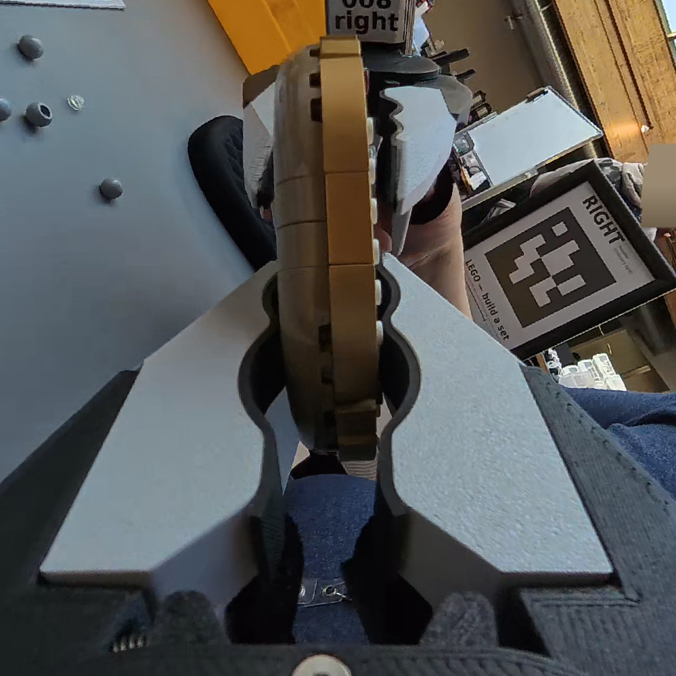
Prompt: How far from the camera would you say the spot at (213,273) is?
(a) 32 centimetres
(b) 57 centimetres
(c) 18 centimetres
(d) 10 centimetres
Response: (a)

Prompt: Is the spot at (2,85) nearer to the point the photo was taken from than the spot at (444,544)?
(a) No
(b) Yes
Response: (a)

Prompt: depth from camera for the spot at (225,367)
(a) 18 centimetres
(b) 10 centimetres
Response: (b)

Prompt: Could you estimate how far the spot at (501,497) is from the camera?
(a) 13 centimetres
(b) 7 centimetres
(c) 25 centimetres
Response: (b)

Prompt: So how far away from us is the spot at (455,463) in this picture?
(a) 1 centimetre
(b) 8 centimetres
(c) 2 centimetres
(d) 4 centimetres
Response: (b)

